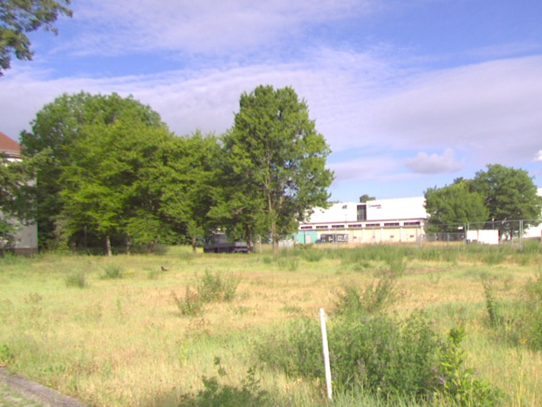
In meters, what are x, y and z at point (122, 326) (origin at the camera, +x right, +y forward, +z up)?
(-2.44, 10.13, -2.00)

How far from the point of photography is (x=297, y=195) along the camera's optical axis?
3651 cm

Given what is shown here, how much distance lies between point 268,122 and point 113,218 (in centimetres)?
2133

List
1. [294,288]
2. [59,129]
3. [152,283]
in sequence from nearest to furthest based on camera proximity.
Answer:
1. [294,288]
2. [152,283]
3. [59,129]

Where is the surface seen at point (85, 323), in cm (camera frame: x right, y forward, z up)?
(-311, 1042, -200)

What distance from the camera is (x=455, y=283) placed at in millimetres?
15615

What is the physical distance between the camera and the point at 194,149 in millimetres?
48960

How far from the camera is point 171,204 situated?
149 feet

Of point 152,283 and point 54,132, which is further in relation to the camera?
point 54,132

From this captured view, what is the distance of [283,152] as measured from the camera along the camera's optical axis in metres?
37.5

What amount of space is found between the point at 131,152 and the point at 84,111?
22.8m

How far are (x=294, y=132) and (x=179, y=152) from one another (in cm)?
1157

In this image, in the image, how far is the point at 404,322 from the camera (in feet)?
27.7

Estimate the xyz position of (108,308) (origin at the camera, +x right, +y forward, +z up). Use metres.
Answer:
(-3.57, 13.58, -2.28)

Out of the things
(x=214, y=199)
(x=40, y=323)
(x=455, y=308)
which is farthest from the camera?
(x=214, y=199)

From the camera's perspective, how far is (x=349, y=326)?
26.6ft

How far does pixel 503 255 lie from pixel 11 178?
28.4 m

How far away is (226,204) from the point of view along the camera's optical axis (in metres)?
39.1

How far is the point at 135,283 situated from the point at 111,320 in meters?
9.75

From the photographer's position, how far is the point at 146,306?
1348 centimetres

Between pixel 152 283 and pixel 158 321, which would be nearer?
pixel 158 321

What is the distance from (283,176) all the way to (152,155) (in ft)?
54.7

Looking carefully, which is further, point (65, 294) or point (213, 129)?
point (213, 129)
